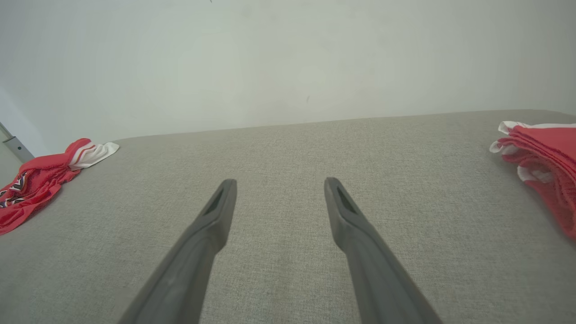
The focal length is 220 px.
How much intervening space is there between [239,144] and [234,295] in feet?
0.864

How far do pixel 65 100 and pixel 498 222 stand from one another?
1.148 metres

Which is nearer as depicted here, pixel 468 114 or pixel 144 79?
pixel 468 114

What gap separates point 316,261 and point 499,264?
0.465 feet

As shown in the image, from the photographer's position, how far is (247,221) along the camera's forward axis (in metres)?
0.238

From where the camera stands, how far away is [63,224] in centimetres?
29.6

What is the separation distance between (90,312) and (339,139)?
0.359 meters

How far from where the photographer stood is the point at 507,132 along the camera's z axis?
23.0 cm

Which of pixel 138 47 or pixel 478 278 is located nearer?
pixel 478 278

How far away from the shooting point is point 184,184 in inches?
12.29

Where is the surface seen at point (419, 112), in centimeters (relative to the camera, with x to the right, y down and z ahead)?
(31.3, -15.9, 52.1)

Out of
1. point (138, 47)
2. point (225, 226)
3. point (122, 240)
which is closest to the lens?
point (225, 226)

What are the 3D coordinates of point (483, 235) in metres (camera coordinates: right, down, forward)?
(0.165, 0.048, 0.181)

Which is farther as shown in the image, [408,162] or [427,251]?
[408,162]

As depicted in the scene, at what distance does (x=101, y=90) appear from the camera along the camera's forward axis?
67.9 cm

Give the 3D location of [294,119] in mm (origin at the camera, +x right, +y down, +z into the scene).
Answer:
(17, -164, 599)

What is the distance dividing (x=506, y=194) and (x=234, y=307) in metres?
0.276

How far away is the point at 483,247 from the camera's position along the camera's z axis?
6.83 inches

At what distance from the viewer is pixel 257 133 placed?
426 millimetres

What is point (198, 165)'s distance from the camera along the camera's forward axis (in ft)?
1.139

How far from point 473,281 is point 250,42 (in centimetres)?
58.0

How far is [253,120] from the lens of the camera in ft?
2.060

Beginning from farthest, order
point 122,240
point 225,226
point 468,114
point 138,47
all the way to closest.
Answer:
1. point 138,47
2. point 468,114
3. point 122,240
4. point 225,226
